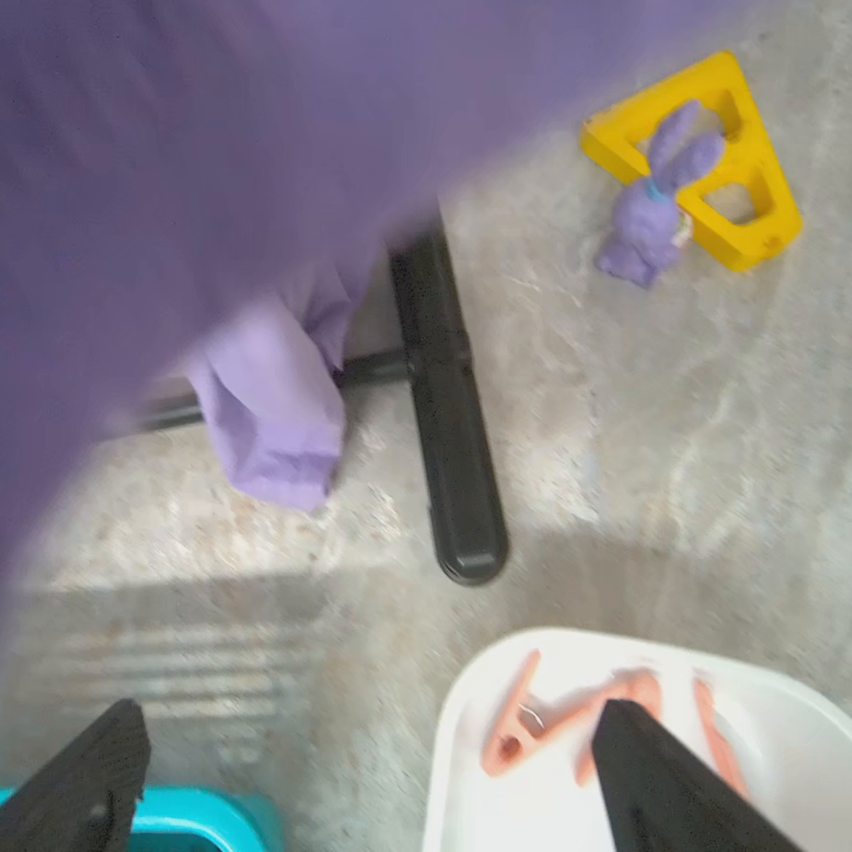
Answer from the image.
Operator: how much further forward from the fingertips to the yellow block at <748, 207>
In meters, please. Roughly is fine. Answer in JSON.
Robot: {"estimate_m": 0.26}
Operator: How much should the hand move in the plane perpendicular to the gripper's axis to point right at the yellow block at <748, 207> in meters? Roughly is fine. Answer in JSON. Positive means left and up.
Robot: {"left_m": -0.23, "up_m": 0.08}
